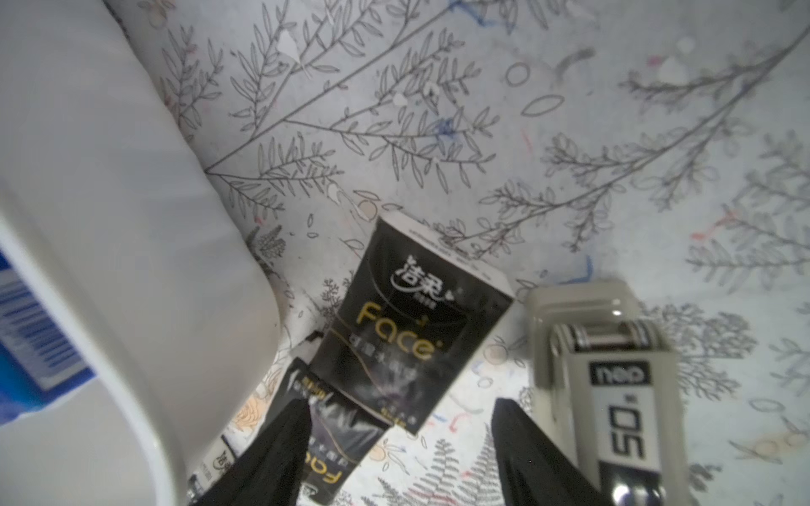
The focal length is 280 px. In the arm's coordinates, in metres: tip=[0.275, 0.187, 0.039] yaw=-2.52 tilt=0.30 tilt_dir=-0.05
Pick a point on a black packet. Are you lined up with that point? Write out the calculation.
Black packet: pixel (425, 301)
Going straight down, the gripper lands at: (405, 405)
Offset right in the picture ≈ 0.006 m
Offset up in the picture ≈ 0.039 m
Picture right, in the arm's axes = (cos(yaw), sin(yaw)) = (cos(-2.52), sin(-2.52)) = (-0.813, -0.582)
Picture up, in the arm's axes = (-sin(yaw), cos(yaw)) = (0.582, -0.813)
Move = offset right × picture right + offset up × picture up = 0.006 × (-0.813, -0.582) + 0.039 × (0.582, -0.813) = (0.018, -0.035) m
New position = tip + move = (0.275, 0.187) + (0.018, -0.035) = (0.293, 0.152) m
Distance to move = √(0.018² + (-0.035)²) = 0.039 m
Lined up (within 0.02 m)? 0.039 ≥ 0.02, so no
